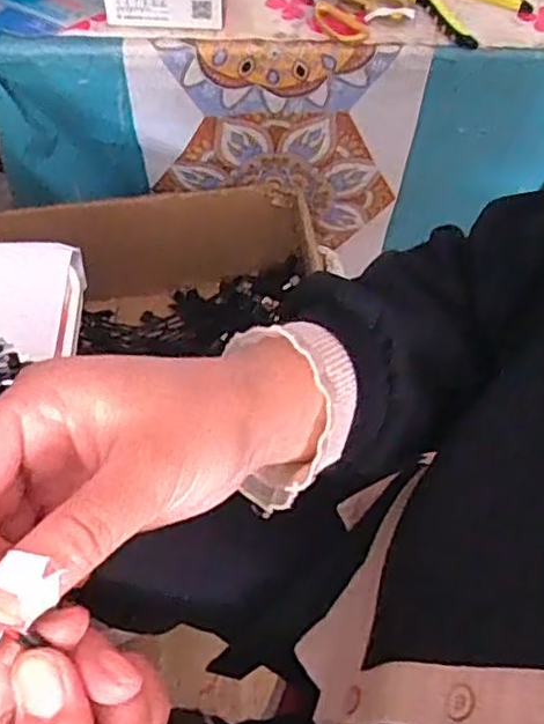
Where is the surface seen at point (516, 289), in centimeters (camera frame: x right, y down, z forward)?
(11.8, -3.5, 33.8)

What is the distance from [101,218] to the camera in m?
0.871

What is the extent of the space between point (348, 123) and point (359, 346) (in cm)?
53.4

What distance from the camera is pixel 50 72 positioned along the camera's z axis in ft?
2.328

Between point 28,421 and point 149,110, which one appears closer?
point 28,421

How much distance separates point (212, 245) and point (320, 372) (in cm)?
65.4

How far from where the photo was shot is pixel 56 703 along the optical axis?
0.673 ft

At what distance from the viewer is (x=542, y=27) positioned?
29.17 inches

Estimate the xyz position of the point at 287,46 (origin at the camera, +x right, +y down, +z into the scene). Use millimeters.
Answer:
(16, -327, 704)

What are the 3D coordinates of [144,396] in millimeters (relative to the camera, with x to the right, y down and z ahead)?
(-43, 11, 239)

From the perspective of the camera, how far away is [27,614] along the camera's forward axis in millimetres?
200

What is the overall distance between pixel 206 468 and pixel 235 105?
60.4cm

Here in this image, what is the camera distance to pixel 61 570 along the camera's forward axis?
0.205 metres

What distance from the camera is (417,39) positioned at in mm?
714

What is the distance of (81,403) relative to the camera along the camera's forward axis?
0.755 feet

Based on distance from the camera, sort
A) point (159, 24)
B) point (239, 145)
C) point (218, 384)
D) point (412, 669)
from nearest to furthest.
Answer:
point (218, 384) → point (412, 669) → point (159, 24) → point (239, 145)

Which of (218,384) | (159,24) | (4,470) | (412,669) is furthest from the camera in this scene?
(159,24)

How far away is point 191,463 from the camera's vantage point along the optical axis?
0.769 ft

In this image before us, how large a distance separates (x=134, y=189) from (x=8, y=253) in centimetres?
35.1

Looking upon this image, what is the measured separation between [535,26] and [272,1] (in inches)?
11.38

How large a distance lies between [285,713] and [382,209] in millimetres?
601

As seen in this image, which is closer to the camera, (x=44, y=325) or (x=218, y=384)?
(x=218, y=384)

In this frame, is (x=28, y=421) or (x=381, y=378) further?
(x=381, y=378)
